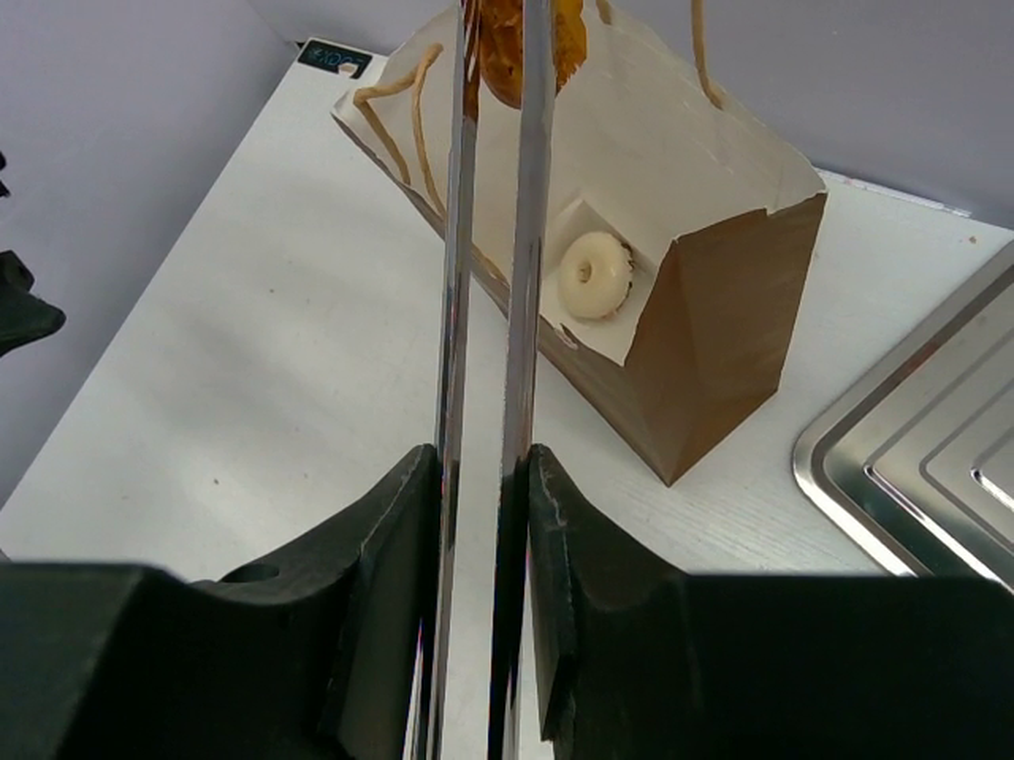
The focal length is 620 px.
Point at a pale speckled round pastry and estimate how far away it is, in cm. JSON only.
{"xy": [596, 268], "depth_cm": 51.1}
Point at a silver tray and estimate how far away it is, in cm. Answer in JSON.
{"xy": [907, 463], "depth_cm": 42.1}
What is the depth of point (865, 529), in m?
0.415
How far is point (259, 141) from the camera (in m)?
0.740
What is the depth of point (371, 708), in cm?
7.9
